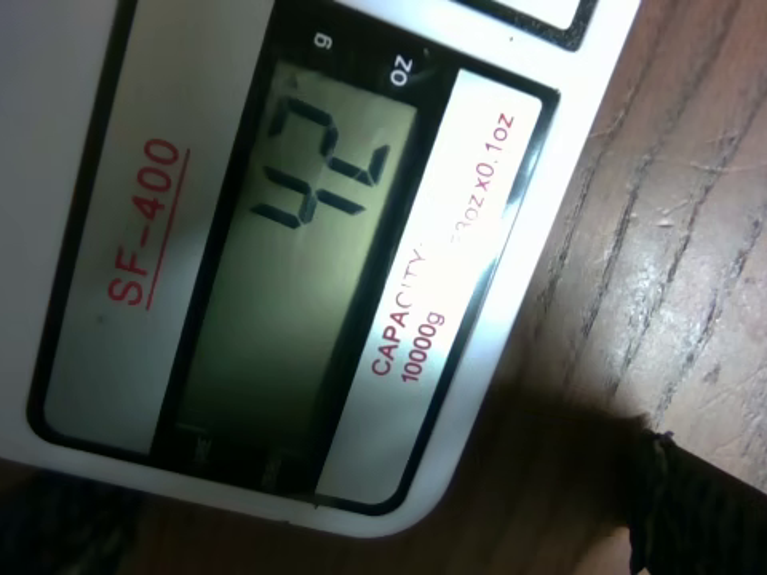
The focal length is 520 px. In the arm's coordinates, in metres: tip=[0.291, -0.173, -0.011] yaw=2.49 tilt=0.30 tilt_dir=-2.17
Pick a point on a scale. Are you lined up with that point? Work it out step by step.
Scale: at (218, 194)
Where the gripper would land: (380, 472)
Gap right in the picture: about -0.022 m
Gap up in the picture: about 0.049 m
Picture right, in the arm's axes = (cos(yaw), sin(yaw)) = (cos(2.49), sin(2.49)) = (-0.795, 0.606)
Picture up, in the arm's axes = (-sin(yaw), cos(yaw)) = (-0.606, -0.795)
Move = gap right * picture right + gap up * picture up = -0.022 * (-0.795, 0.606) + 0.049 * (-0.606, -0.795) = (-0.012, -0.052) m
Goal = tip + move = (0.291, -0.173) + (-0.012, -0.052) = (0.279, -0.225) m
Length of the move = sqrt((-0.012)^2 + (-0.052)^2) = 0.053 m
Lined up (within 0.02 m)? 0.053 >= 0.02, so no
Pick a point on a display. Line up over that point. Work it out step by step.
Display: at (336, 128)
Where the gripper would land: (380, 472)
Gap right in the picture: about -0.006 m
Gap up in the picture: about 0.058 m
Picture right, in the arm's axes = (cos(yaw), sin(yaw)) = (cos(2.49), sin(2.49)) = (-0.795, 0.606)
Picture up, in the arm's axes = (-sin(yaw), cos(yaw)) = (-0.606, -0.795)
Move = gap right * picture right + gap up * picture up = -0.006 * (-0.795, 0.606) + 0.058 * (-0.606, -0.795) = (-0.030, -0.050) m
Goal = tip + move = (0.291, -0.173) + (-0.030, -0.050) = (0.261, -0.223) m
Length of the move = sqrt((-0.030)^2 + (-0.050)^2) = 0.058 m
Lined up already (within 0.02 m)? 0.058 >= 0.02, so no
